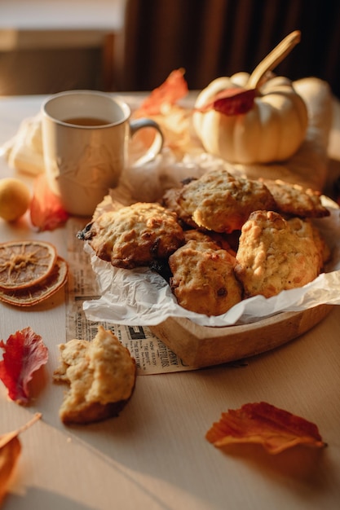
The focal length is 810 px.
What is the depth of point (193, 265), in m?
0.566
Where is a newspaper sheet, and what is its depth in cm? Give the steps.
Position in the image: (87, 329)
Edge pixels: (68, 222), (159, 373)
Apparent size = sqrt((159 - 68)^2 + (373 - 222)^2) = 176 px
Physical size: about 12.9 cm
Depth = focal length * physical size / apparent size = 810 * 12.9 / 176 = 59.4 cm
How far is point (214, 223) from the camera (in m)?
0.602
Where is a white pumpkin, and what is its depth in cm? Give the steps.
Position in the image: (259, 115)
Edge pixels: (210, 152), (300, 37)
Apparent size = sqrt((300 - 210)^2 + (152 - 37)^2) = 146 px
Physical size: about 13.7 cm
Depth = focal length * physical size / apparent size = 810 * 13.7 / 146 = 76.0 cm
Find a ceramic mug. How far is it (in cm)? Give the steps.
Position in the image: (89, 146)
Edge pixels: (69, 213), (102, 92)
Apparent size = sqrt((102 - 69)^2 + (213 - 92)^2) = 125 px
Physical size: about 10.5 cm
Depth = focal length * physical size / apparent size = 810 * 10.5 / 125 = 68.0 cm
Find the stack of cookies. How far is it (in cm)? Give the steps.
Position in the image: (218, 239)
Edge pixels: (81, 237), (323, 239)
Apparent size = sqrt((323 - 81)^2 + (239 - 237)^2) = 242 px
Physical size: about 17.7 cm
Depth = focal length * physical size / apparent size = 810 * 17.7 / 242 = 59.2 cm
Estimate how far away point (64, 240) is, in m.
0.679
